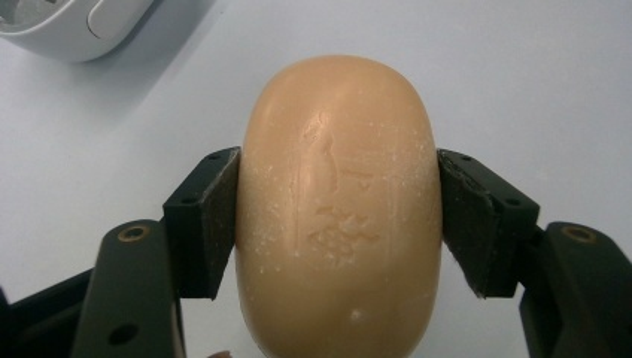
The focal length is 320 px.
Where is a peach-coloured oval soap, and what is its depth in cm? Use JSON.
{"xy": [339, 199], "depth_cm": 8.1}
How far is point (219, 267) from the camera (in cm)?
8.3
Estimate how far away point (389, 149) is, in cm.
8.6
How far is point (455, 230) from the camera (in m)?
0.090
